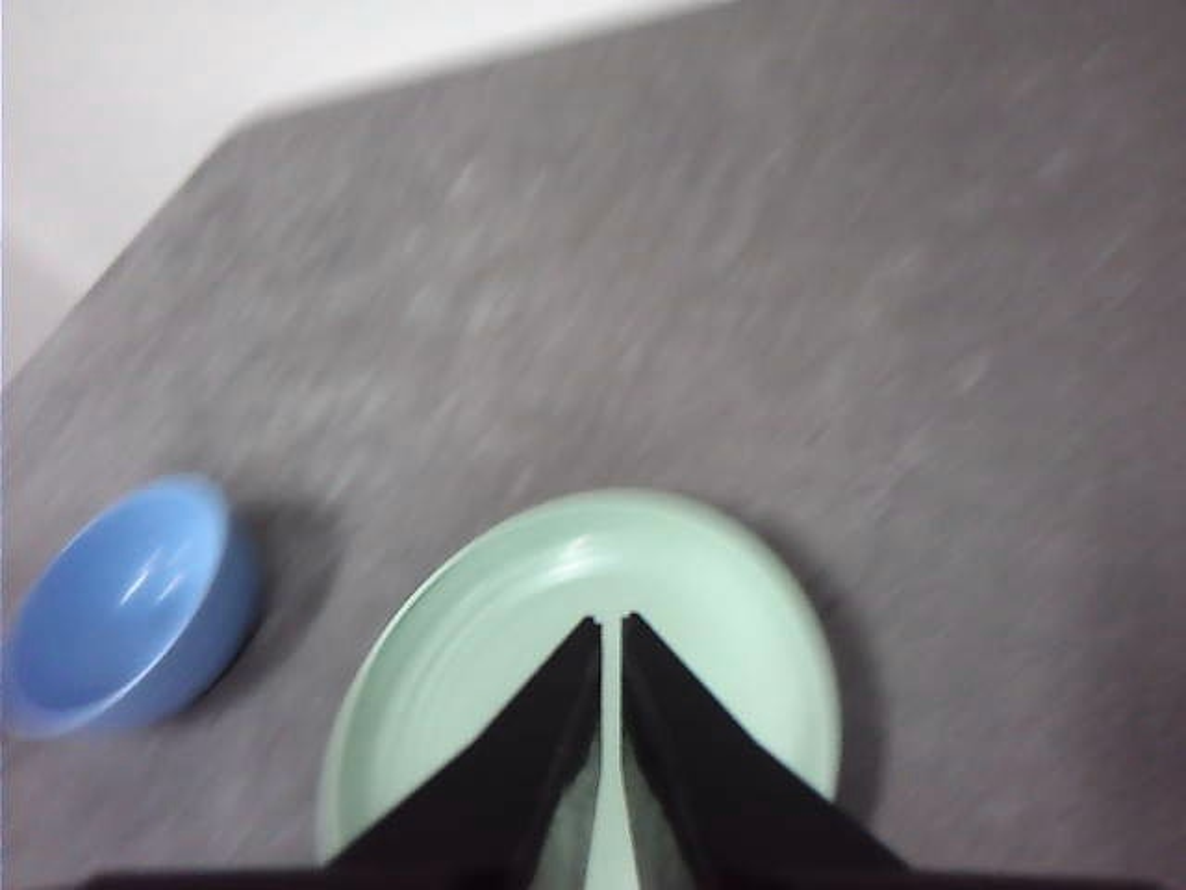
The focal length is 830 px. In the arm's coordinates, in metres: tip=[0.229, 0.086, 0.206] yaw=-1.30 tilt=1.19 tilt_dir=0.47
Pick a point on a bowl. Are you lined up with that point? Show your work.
Bowl: at (128, 605)
Spot straight below the gripper: below the picture
Error right in the picture: about -0.367 m
Error up in the picture: about 0.195 m
Picture right, in the arm's axes = (cos(yaw), sin(yaw)) = (cos(-1.30), sin(-1.30)) = (0.267, -0.964)
Picture up, in the arm's axes = (-sin(yaw), cos(yaw)) = (0.964, 0.267)
Move = error right * picture right + error up * picture up = -0.367 * (0.267, -0.964) + 0.195 * (0.964, 0.267) = (0.090, 0.406) m
New position = tip + move = (0.229, 0.086) + (0.090, 0.406) = (0.319, 0.492) m
Length of the move = sqrt(0.090^2 + 0.406^2) = 0.416 m
Lined up (within 0.02 m)? 0.416 >= 0.02, so no
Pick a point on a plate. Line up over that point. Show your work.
Plate: at (501, 640)
Spot straight below the gripper: below the picture
Error right in the picture: about -0.134 m
Error up in the picture: about 0.126 m
Picture right, in the arm's axes = (cos(yaw), sin(yaw)) = (cos(-1.30), sin(-1.30)) = (0.267, -0.964)
Picture up, in the arm's axes = (-sin(yaw), cos(yaw)) = (0.964, 0.267)
Move = error right * picture right + error up * picture up = -0.134 * (0.267, -0.964) + 0.126 * (0.964, 0.267) = (0.086, 0.163) m
New position = tip + move = (0.229, 0.086) + (0.086, 0.163) = (0.315, 0.249) m
Length of the move = sqrt(0.086^2 + 0.163^2) = 0.184 m
Already lined up (within 0.02 m)? 0.184 >= 0.02, so no
